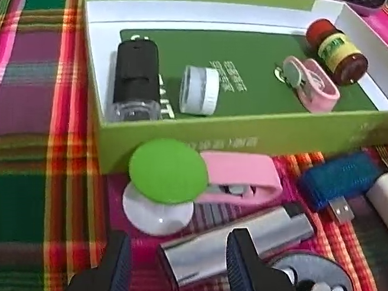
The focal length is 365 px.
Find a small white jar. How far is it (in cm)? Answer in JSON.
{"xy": [200, 91], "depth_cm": 19.5}
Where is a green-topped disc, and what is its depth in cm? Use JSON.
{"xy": [168, 173], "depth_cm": 14.9}
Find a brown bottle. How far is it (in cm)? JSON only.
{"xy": [337, 52], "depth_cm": 24.9}
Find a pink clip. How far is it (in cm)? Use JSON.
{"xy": [316, 85], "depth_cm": 22.6}
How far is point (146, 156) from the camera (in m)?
0.15
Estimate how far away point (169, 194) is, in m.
0.14
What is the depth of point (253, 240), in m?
0.16
